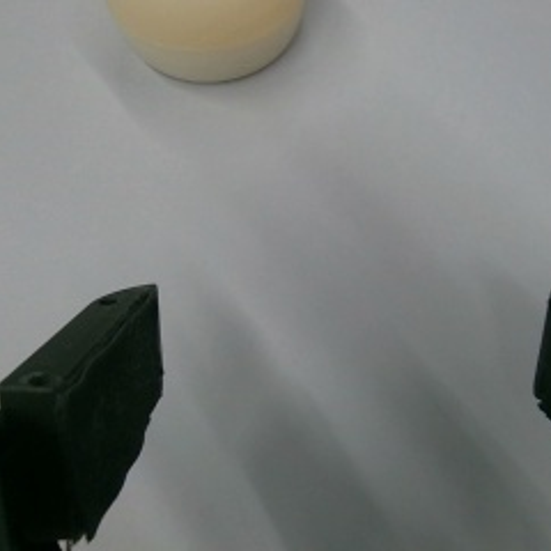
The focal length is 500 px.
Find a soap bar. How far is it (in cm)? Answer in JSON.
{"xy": [210, 35], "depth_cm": 14.9}
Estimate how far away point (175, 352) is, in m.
0.143
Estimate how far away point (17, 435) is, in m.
0.063
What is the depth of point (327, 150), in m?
0.162
